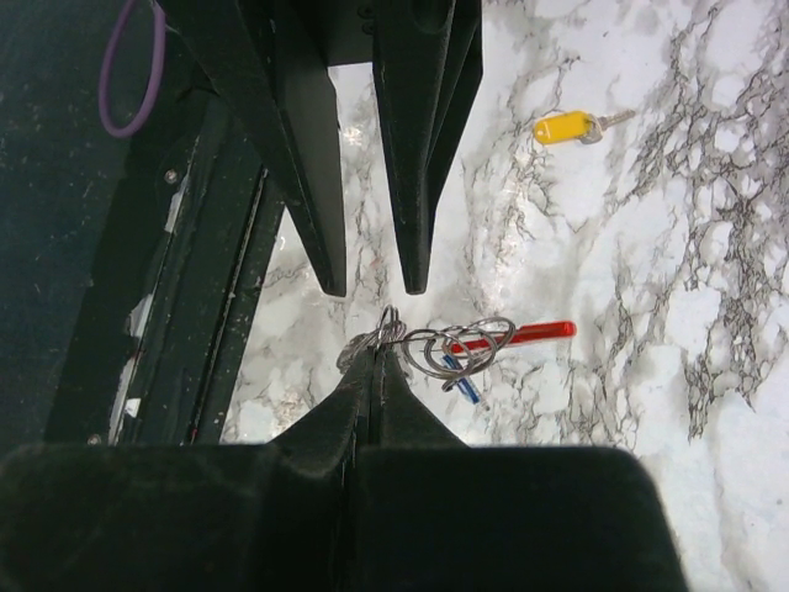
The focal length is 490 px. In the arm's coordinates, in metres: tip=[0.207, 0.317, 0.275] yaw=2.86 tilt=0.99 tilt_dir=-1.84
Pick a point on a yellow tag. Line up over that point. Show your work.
Yellow tag: pixel (568, 126)
Going straight down, the gripper lands at: (399, 359)
Offset right in the image ≈ 0.150 m
Offset up in the image ≈ 0.197 m
Image right, in the arm's axes = (cos(yaw), sin(yaw)) = (cos(2.86), sin(2.86)) = (-0.961, 0.278)
Image up, in the arm's axes = (-sin(yaw), cos(yaw)) = (-0.278, -0.961)
Move = offset right * image right + offset up * image up = 0.150 * (-0.961, 0.278) + 0.197 * (-0.278, -0.961) = (-0.199, -0.148) m
New position = tip + move = (0.207, 0.317) + (-0.199, -0.148) = (0.008, 0.169) m
Length of the move = sqrt((-0.199)^2 + (-0.148)^2) = 0.248 m
Lined up to begin with (within 0.02 m)? 0.248 >= 0.02, so no
